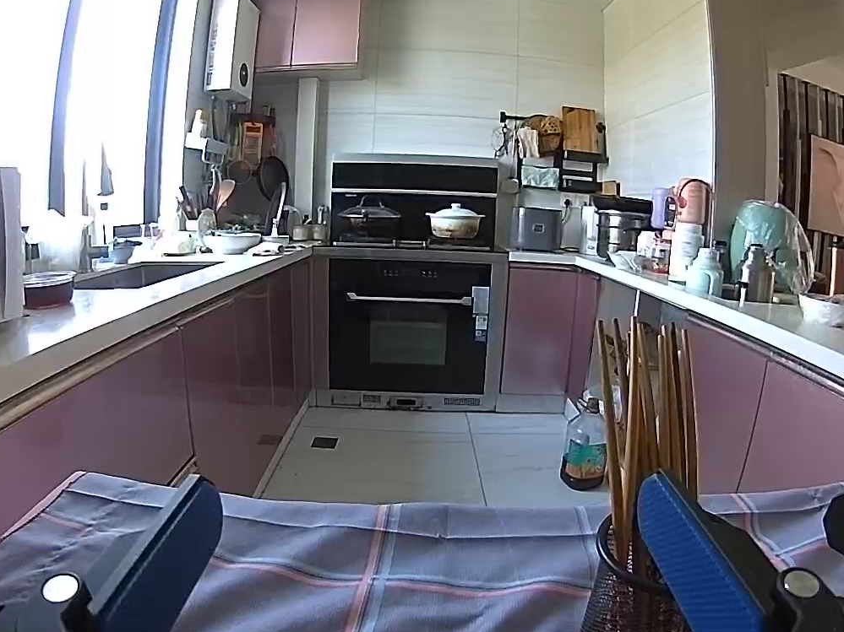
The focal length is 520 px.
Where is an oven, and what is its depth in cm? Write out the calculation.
Location: (413, 322)
Edges: (327, 325), (502, 334)
Apparent size = √((502 − 327)² + (334 − 325)²) = 175 px
Actual size ≈ 83.7 cm
Depth = focal length × actual size / apparent size = 520 × 83.7 / 175 = 248.7 cm
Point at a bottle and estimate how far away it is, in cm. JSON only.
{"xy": [586, 440], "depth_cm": 180.9}
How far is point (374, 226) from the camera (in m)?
2.50
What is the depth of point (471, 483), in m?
1.90
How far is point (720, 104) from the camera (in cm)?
159.3
